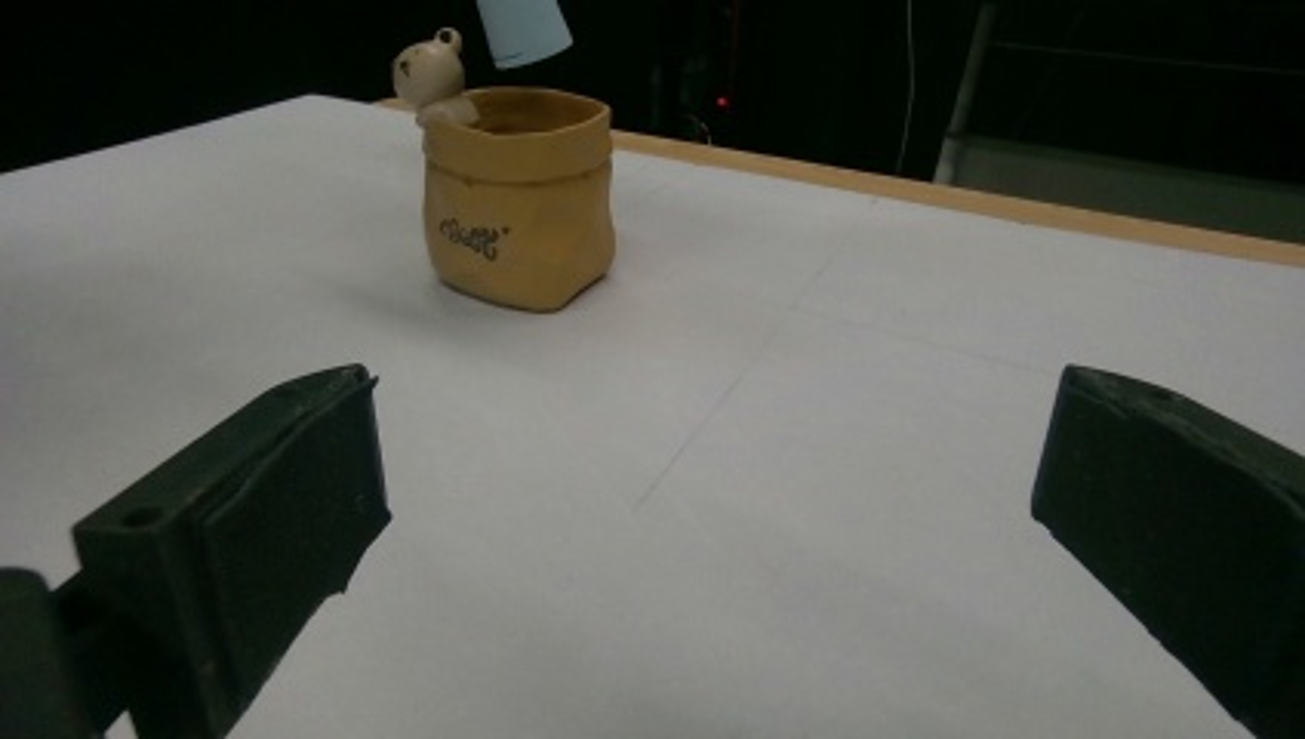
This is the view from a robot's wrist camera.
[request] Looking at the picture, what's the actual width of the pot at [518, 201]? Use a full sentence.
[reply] The width of the pot at [518, 201] is 0.075 m.
